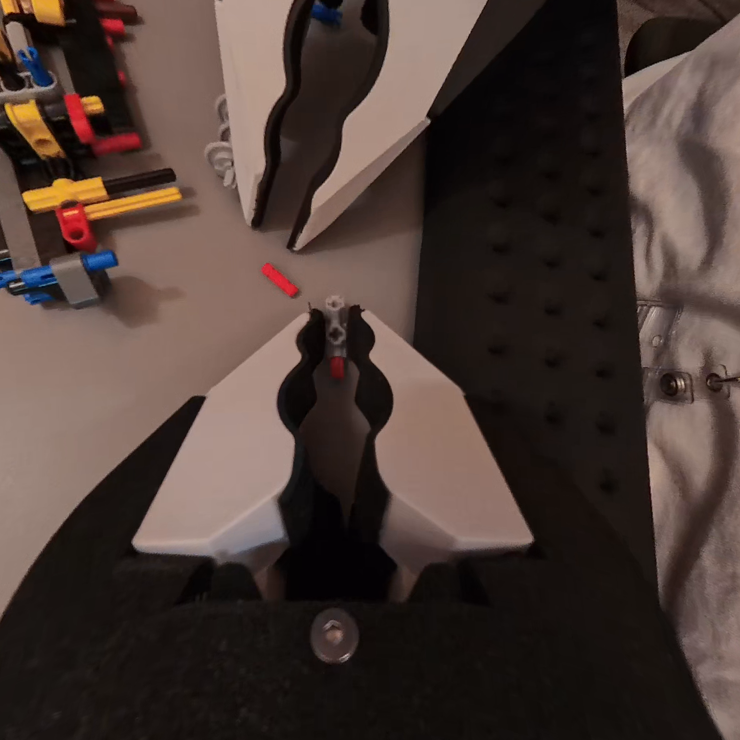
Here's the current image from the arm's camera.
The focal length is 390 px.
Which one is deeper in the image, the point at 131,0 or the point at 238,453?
the point at 131,0
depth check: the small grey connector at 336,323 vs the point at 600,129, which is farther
the point at 600,129
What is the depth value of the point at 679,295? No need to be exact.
roughly 0.17 m
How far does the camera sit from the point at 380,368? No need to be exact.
roughly 0.11 m
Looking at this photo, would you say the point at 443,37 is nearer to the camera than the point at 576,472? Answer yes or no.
yes
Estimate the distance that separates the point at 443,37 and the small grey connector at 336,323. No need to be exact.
roughly 0.09 m
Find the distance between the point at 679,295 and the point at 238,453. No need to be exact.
roughly 0.19 m
